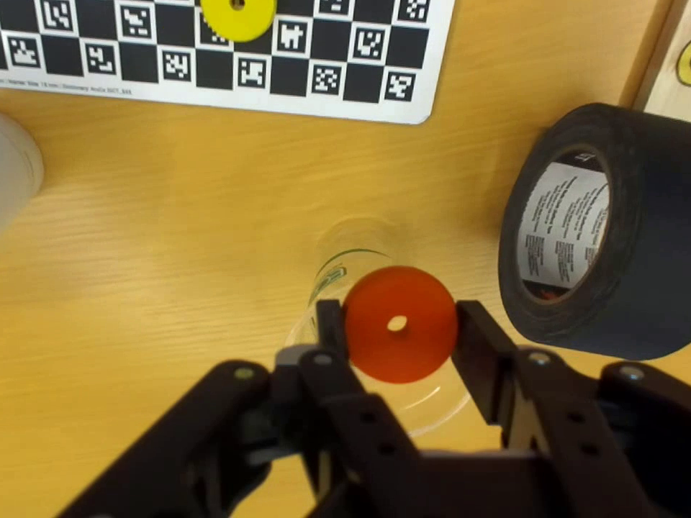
Out of point x=163, y=181 and point x=609, y=257, the one further from the camera is point x=163, y=181.
